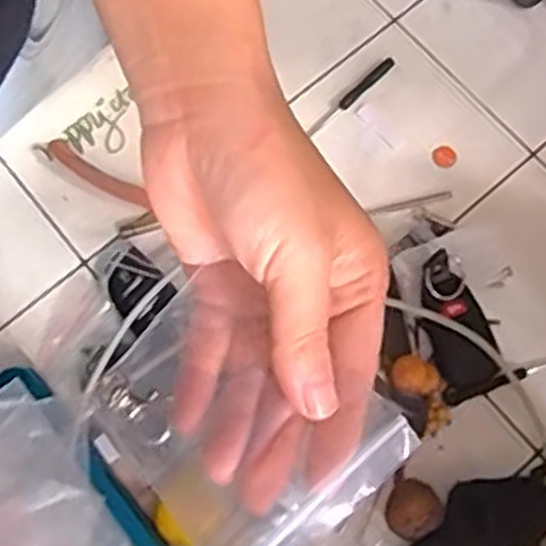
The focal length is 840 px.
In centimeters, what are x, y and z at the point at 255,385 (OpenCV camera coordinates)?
(-0.5, 3.6, 28.0)

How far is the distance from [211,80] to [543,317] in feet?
0.933

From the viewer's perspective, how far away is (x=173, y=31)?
26.1 centimetres

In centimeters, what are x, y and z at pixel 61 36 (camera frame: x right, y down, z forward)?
(-11.4, -12.8, 44.7)

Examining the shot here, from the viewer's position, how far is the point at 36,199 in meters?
0.495

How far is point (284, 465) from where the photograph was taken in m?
0.270

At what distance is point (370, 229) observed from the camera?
0.281 m

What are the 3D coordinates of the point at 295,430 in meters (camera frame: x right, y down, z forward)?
(0.007, 0.049, 0.273)

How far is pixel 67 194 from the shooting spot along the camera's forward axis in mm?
494

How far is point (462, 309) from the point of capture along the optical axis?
1.503 ft

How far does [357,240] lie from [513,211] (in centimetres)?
23.5

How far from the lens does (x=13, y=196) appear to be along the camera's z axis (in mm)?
496

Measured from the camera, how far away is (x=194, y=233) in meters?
0.289

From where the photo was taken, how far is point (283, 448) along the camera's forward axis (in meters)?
0.271
